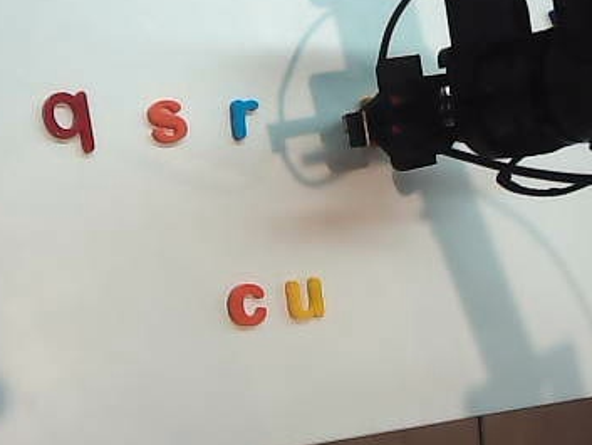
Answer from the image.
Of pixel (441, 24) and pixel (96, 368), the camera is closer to pixel (96, 368).
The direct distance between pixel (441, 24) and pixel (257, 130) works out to 6.7 inches.
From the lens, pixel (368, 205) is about 18.9 inches away.
